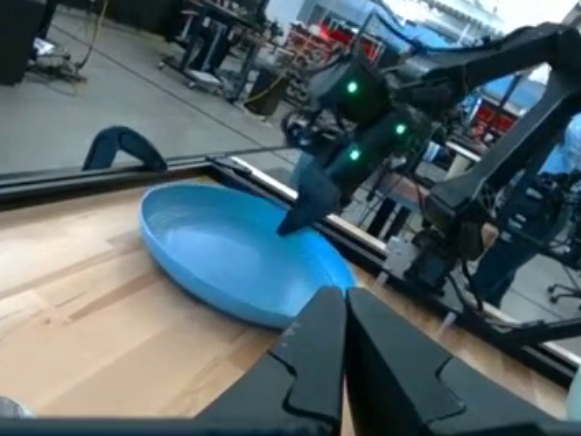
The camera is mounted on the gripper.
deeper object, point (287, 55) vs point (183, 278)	Point (287, 55)
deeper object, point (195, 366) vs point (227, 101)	Point (227, 101)
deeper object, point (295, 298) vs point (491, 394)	Point (295, 298)
